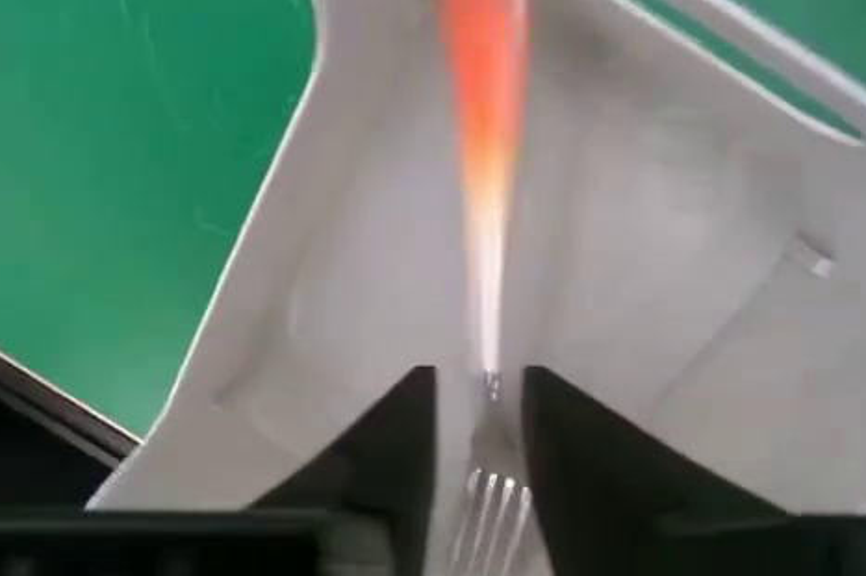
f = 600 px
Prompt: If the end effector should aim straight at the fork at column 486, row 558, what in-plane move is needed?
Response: 0.012 metres right, then 0.111 metres down

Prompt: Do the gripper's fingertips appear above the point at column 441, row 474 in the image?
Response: yes

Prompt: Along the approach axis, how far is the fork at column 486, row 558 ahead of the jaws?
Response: 0.072 metres

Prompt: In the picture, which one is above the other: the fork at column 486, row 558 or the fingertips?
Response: the fingertips

